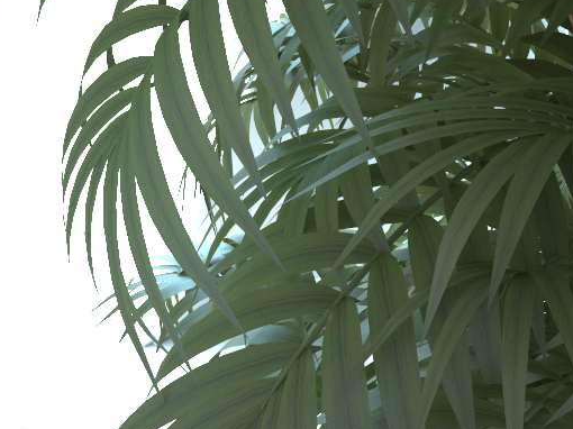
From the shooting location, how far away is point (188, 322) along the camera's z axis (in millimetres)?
746

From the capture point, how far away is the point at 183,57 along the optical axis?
219cm

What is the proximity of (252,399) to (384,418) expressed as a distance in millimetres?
51

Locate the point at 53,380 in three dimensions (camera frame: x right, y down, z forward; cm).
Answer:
(-61, 43, 256)

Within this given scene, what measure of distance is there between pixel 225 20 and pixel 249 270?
170 centimetres

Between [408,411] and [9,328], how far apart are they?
100 inches

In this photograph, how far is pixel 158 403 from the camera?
1.30 ft

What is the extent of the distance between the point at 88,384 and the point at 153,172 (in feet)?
7.41

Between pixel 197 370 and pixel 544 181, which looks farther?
pixel 197 370

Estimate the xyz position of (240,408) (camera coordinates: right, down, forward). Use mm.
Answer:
(-18, 74, 385)

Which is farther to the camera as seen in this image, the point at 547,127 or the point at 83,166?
the point at 83,166

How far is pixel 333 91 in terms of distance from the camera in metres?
0.37

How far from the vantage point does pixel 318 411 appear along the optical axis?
69 centimetres

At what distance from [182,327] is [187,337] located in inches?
13.5

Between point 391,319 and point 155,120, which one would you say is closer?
point 391,319

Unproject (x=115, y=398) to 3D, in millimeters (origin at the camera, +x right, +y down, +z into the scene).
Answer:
(-424, 456, 2455)

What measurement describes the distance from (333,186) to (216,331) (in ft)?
0.26

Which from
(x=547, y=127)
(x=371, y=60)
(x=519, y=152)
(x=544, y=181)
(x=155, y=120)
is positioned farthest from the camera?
(x=155, y=120)

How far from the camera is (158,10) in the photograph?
411 millimetres

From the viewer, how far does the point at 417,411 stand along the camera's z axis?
37cm

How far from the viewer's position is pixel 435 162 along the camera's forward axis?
36 cm

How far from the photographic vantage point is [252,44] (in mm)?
354

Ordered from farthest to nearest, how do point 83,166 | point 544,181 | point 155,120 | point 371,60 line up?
1. point 155,120
2. point 371,60
3. point 83,166
4. point 544,181
